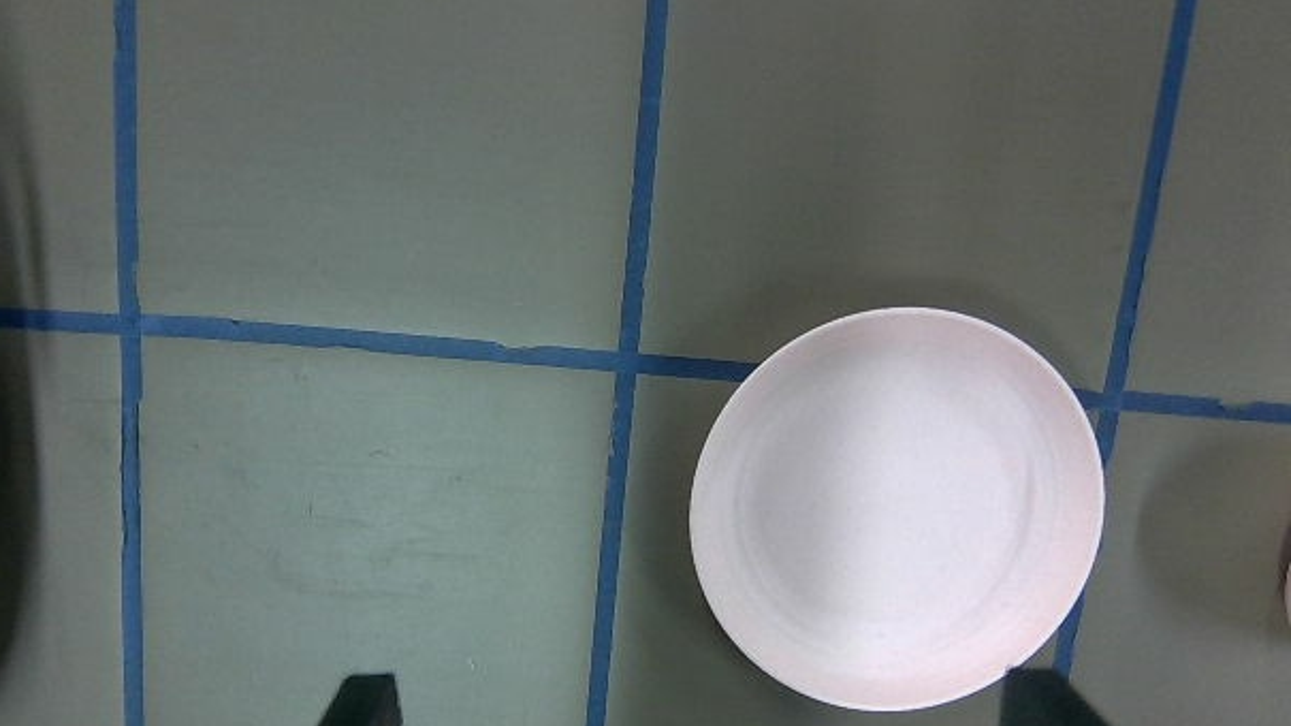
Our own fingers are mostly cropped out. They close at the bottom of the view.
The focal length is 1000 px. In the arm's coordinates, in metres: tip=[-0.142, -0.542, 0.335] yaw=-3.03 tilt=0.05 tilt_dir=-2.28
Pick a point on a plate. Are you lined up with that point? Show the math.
Plate: pixel (899, 496)
Spot straight below the gripper: (642, 416)
Offset right in the image ~ 0.125 m
Offset up in the image ~ -0.042 m
Image right, in the arm's axes = (cos(yaw), sin(yaw)) = (cos(-3.03), sin(-3.03)) = (-0.994, -0.111)
Image up, in the arm's axes = (-sin(yaw), cos(yaw)) = (0.111, -0.994)
Move = offset right * image right + offset up * image up = 0.125 * (-0.994, -0.111) + (-0.042) * (0.111, -0.994) = (-0.129, 0.028) m
Target = tip + move = (-0.142, -0.542) + (-0.129, 0.028) = (-0.271, -0.514) m
Length of the move = sqrt((-0.129)**2 + 0.028**2) = 0.132 m
Lined up (within 0.02 m)? 0.132 >= 0.02, so no
